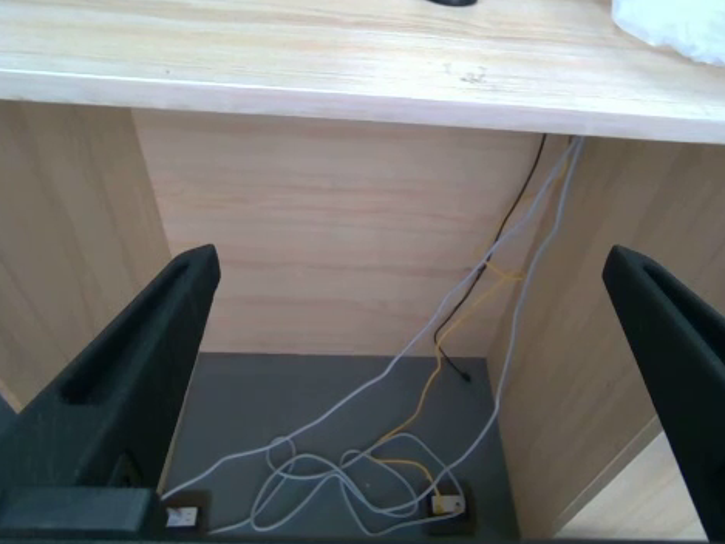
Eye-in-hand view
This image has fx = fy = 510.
Input: Compare the depth of the spot at pixel (317, 345) and the spot at pixel (532, 193). Which is farther?
(a) the spot at pixel (317, 345) (b) the spot at pixel (532, 193)
Output: a
Input: Say how far the spot at pixel (291, 370) is from the spot at pixel (98, 96).
(a) 40 inches (b) 22 inches
Output: a
Input: How far is the spot at pixel (512, 498) to the spot at pixel (317, 345)?
(a) 16 inches (b) 22 inches
Output: b
Input: Does the spot at pixel (98, 96) or the spot at pixel (198, 456) sit farther from the camera?
(a) the spot at pixel (98, 96) (b) the spot at pixel (198, 456)
Output: b
Input: Estimate how far from the lens the spot at pixel (512, 498) is.
(a) 64 inches (b) 28 inches (c) 97 inches (d) 43 inches
Output: d
Input: At what distance from the camera does the spot at pixel (512, 334) appear?
(a) 44 inches (b) 72 inches
Output: a
Input: the camera and the spot at pixel (291, 370) more than 34 inches apart?
(a) Yes (b) No
Output: a
